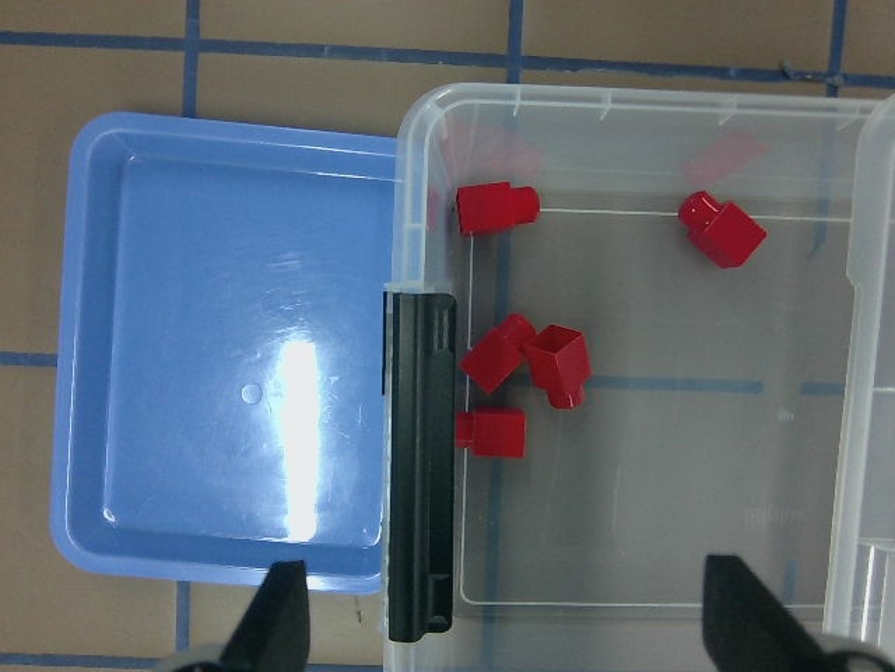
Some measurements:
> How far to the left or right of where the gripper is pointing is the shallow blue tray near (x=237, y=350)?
Left by 17.8 centimeters.
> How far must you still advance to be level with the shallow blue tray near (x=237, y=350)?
33.4 centimeters.
